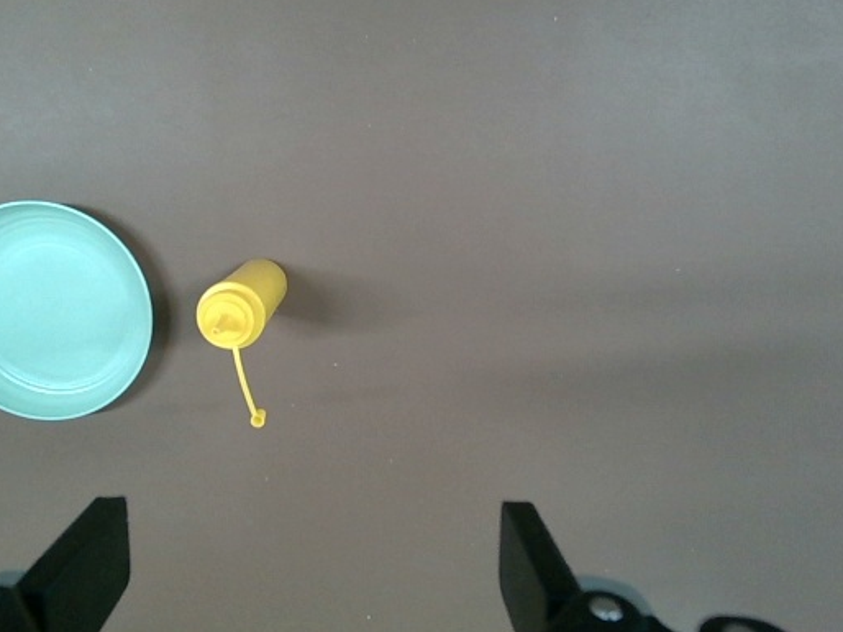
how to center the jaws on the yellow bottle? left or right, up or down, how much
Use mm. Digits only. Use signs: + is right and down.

[-71, -12]

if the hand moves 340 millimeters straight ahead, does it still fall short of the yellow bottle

no

